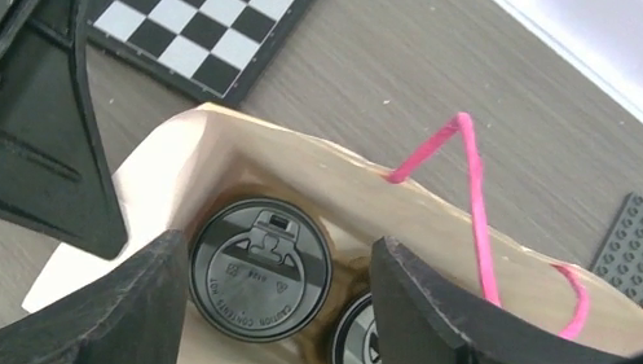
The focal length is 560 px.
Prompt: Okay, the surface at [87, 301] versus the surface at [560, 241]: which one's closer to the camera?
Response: The surface at [87, 301] sits closer.

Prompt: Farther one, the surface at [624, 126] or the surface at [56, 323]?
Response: I think the surface at [624, 126].

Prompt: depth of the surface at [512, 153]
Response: It's 58.7 centimeters away.

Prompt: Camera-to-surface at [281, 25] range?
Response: It's 56.0 centimeters away.

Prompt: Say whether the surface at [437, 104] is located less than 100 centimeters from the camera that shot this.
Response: yes

